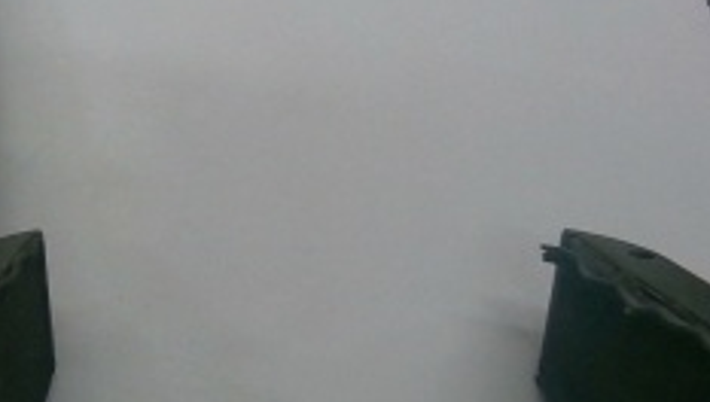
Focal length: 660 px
The depth of the table at x=327, y=95 is 0.134 metres.
Between the point at x=516, y=169 and the point at x=239, y=309, the one that comes first in depth is the point at x=239, y=309.
As the crow flies, the point at x=580, y=394 to the table at x=327, y=95 is 0.074 metres.
Along the camera's viewing axis, the point at x=684, y=245 is 0.127 metres out.
